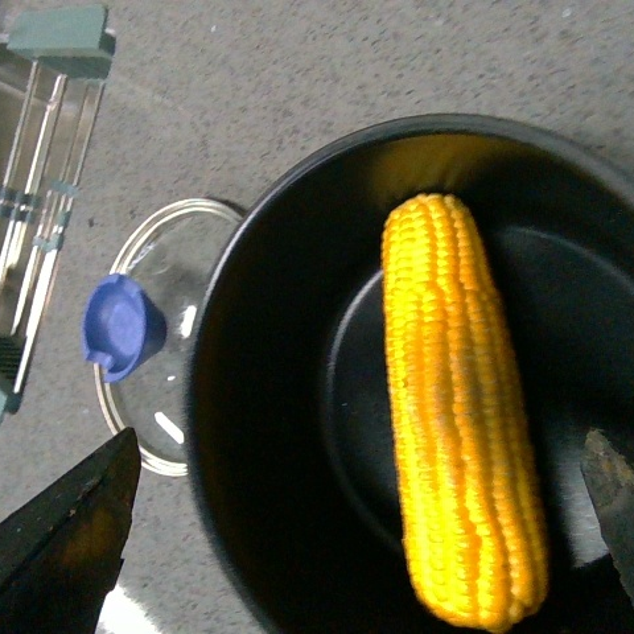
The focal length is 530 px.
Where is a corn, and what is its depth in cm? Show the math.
Position in the image: (456, 410)
Edges: (391, 425), (523, 403)
Span in the image = sqrt((523 - 391)^2 + (425 - 403)^2) = 134 px
Physical span ≈ 4.8 cm
Depth = focal length * physical span / span in the image = 530 * 4.8 / 134 = 19.0 cm
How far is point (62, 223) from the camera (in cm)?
44.8
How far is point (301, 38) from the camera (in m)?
0.300
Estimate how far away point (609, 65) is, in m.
0.199
